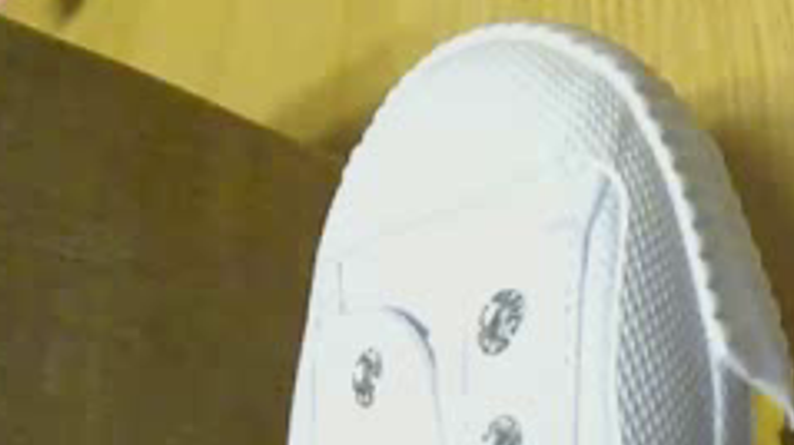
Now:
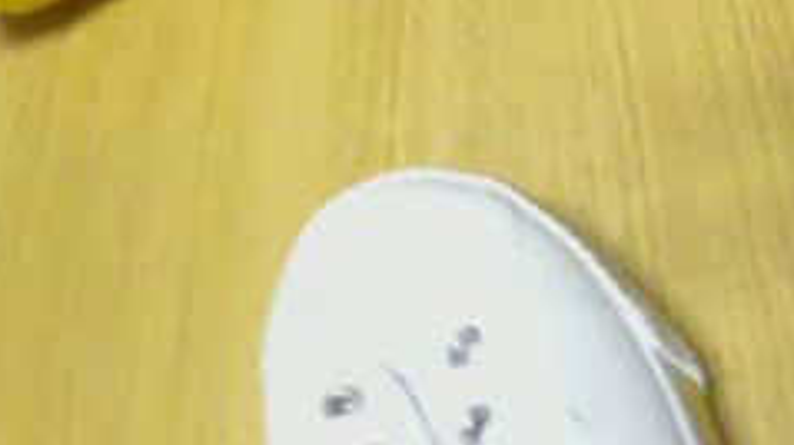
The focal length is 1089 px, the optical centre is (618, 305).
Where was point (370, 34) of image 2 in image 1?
out of view
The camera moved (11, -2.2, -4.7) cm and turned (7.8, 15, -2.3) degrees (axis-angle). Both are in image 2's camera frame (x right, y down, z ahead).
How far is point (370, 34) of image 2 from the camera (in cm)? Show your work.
Same point in image 1: out of view, so can't triangulate
Depth ≈ 30.2 cm
